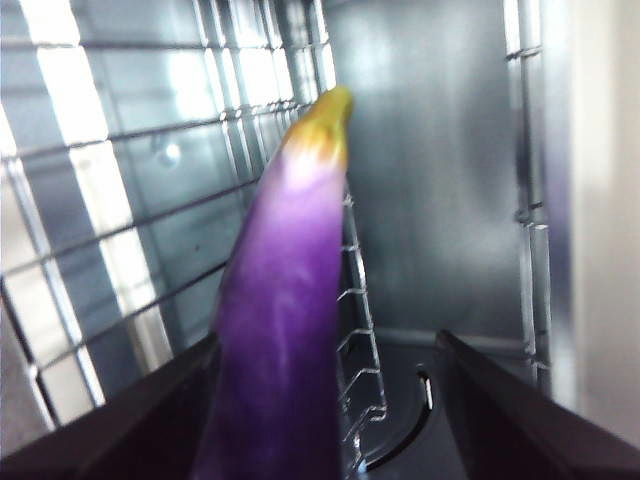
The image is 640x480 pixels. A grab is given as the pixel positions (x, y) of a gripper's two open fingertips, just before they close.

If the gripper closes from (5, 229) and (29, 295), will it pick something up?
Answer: No

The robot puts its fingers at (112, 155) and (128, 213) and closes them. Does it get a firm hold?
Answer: No

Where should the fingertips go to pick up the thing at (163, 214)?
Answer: [[124, 195], [140, 250]]

